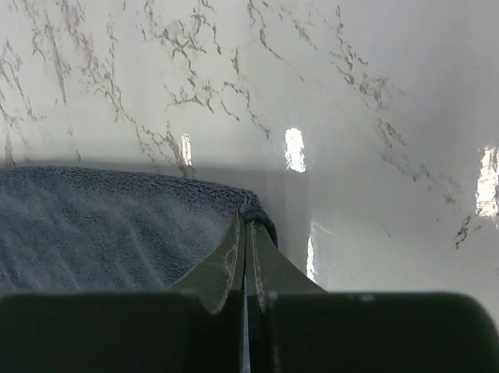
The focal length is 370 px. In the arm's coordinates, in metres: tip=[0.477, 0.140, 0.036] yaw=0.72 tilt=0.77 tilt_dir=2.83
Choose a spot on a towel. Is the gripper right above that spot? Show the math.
Towel: pixel (60, 230)
Spot straight below the gripper: (269, 210)
Offset right in the picture ≈ -0.144 m
Offset up in the picture ≈ -0.032 m
Picture right, in the arm's axes = (cos(yaw), sin(yaw)) = (cos(0.72), sin(0.72)) = (0.752, 0.659)
Picture up, in the arm's axes = (-sin(yaw), cos(yaw)) = (-0.659, 0.752)
Move = offset right × picture right + offset up × picture up = -0.144 × (0.752, 0.659) + (-0.032) × (-0.659, 0.752) = (-0.087, -0.119) m
New position = tip + move = (0.477, 0.140) + (-0.087, -0.119) = (0.390, 0.021) m
Distance to move = √((-0.087)² + (-0.119)²) = 0.147 m
Lined up (within 0.02 m)? 0.147 ≥ 0.02, so no
